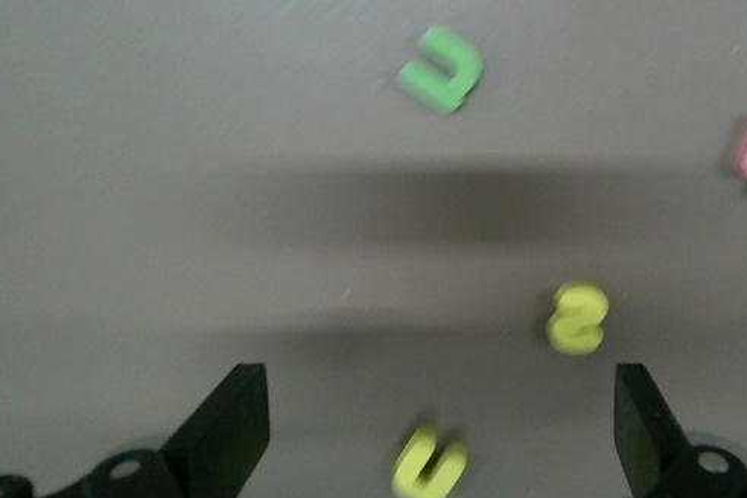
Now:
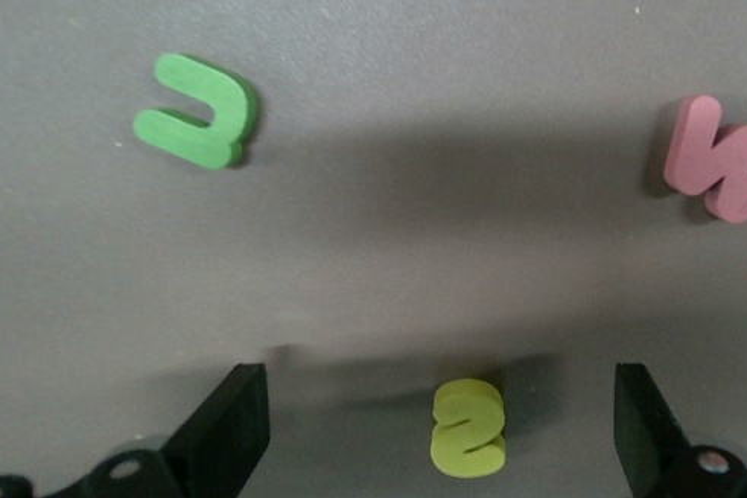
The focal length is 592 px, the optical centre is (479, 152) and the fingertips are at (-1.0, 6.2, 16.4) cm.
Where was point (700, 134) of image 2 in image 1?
out of view
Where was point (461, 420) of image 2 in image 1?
[575, 311]
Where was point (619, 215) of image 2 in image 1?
[699, 187]
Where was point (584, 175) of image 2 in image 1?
[683, 155]
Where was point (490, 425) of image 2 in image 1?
[595, 317]
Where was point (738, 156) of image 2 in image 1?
out of view
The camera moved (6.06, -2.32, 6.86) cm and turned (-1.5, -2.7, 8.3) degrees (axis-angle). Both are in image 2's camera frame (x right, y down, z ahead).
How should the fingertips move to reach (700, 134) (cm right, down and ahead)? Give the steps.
In image 1: out of view, so can't triangulate
Depth by eye ≈ 14.8 cm
Right of the camera = (x − centre x) × depth / focal length = (700 − 479) × 14.8 / 592 = 5.5 cm
Down from the camera = (y − centre y) × depth / focal length = (134 − 152) × 14.8 / 592 = -0.5 cm
Offset = (right, down, depth) − fingertips = (5.5, -0.5, 14.8) − (-1.0, 6.2, 16.4) = (6.5, -6.7, -1.6) cm
Between the fingers? no
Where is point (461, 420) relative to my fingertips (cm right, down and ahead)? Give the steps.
In image 1: (575, 311)
Lens distortion: small
Without the rotation = (575, 311) rotated by (1.5, 2.7, -8.3) degrees = (624, 278)
Shift in x = 624 − 461 = 163 px
Pixels from centre = 624 − 479 = 145 px
Depth = (focal length × move right − pixels from centre × move ahead) / shift = (592 × 6.06 − 145 × 6.86) / 163 = (3587.52 − 994.7) / 163 = 2592.82 / 163 = 15.9 cm
Right of the camera = (x − centre x) × depth / focal length = (461 − 479) × 15.9 / 592 = -0.5 cm
Down from the camera = (y − centre y) × depth / focal length = (420 − 152) × 15.9 / 592 = 7.2 cm
Offset = (right, down, depth) − fingertips = (-0.5, 7.2, 15.9) − (-1.0, 6.2, 16.4) = (0.5, 1.0, -0.5) cm
Between the fingers? maybe
